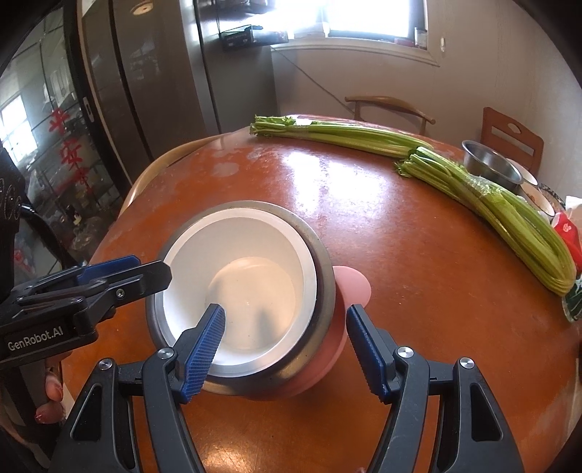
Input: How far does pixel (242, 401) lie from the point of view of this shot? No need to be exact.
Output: 16 cm
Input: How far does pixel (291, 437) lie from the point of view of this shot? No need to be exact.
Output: 14 cm
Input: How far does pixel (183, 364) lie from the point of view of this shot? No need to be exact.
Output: 7 cm
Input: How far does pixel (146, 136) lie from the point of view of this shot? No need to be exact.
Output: 88 cm
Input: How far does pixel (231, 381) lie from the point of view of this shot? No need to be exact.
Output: 11 cm
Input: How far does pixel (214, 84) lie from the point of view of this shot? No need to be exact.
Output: 68 cm
